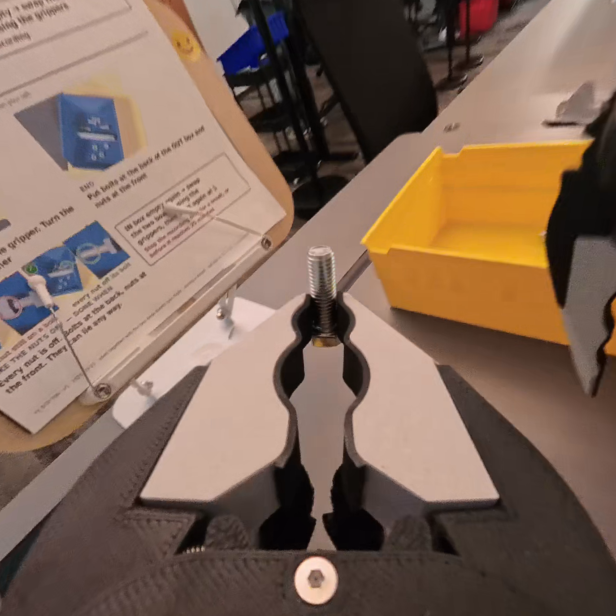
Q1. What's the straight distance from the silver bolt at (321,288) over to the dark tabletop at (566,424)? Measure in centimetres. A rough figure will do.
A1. 28

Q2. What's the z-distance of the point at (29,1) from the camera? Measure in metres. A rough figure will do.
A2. 0.28

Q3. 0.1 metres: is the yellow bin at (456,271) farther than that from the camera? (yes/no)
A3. yes

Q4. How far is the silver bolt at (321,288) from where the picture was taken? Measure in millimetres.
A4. 130

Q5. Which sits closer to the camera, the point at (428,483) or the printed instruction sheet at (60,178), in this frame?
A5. point at (428,483)

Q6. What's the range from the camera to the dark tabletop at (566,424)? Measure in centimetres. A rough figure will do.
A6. 28

